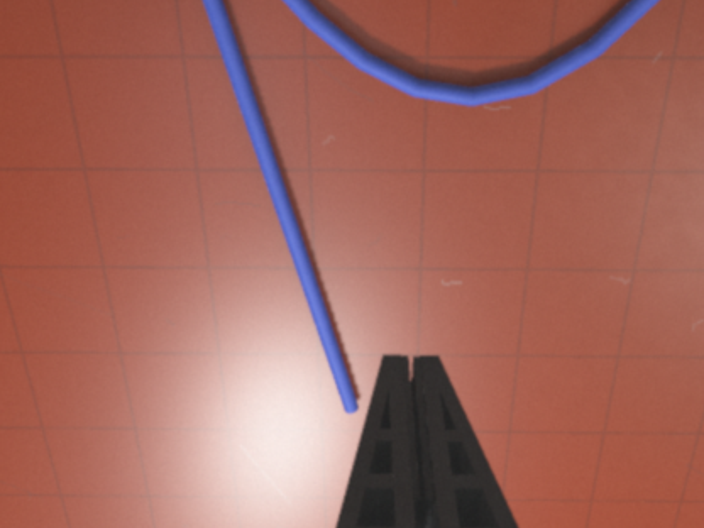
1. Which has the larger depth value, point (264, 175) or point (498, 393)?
Point (498, 393).
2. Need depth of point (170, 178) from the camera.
Roughly 0.251 meters.
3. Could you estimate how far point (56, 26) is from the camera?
Roughly 0.228 meters.
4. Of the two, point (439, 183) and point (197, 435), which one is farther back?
Point (197, 435).
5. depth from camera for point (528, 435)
Roughly 0.300 meters.
